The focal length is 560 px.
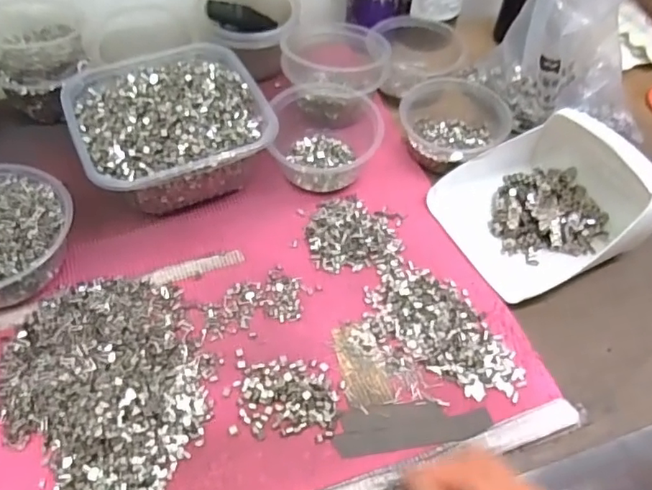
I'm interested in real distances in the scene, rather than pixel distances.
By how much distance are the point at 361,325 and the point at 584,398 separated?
191mm

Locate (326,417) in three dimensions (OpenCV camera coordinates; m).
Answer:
(0.001, 0.131, 0.423)

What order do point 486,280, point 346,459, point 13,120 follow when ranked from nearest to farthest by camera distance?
point 346,459 → point 486,280 → point 13,120

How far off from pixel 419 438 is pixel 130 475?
211 mm

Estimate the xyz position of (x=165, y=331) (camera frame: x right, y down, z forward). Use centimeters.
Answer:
(-13.3, 7.1, 46.0)

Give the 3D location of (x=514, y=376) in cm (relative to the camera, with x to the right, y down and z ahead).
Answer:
(15.2, 10.6, 44.9)

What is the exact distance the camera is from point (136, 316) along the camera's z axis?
1.526ft

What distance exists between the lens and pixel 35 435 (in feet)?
1.328

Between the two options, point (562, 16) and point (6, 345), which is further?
point (562, 16)

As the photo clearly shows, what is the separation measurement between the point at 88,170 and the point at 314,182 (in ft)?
0.686

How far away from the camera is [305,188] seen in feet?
1.822

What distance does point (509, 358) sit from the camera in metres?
0.457

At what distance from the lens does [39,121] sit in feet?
1.953

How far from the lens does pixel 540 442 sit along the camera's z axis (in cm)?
43.0

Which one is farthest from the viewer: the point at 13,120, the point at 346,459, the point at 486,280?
the point at 13,120

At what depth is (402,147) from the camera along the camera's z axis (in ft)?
1.975

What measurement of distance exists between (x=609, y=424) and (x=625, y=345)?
83 millimetres

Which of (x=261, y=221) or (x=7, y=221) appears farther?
(x=261, y=221)

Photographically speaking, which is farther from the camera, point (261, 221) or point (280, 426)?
point (261, 221)

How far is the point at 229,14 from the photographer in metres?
0.586

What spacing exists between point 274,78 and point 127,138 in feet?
0.725

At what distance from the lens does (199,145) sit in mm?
499

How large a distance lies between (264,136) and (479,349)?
26.8cm
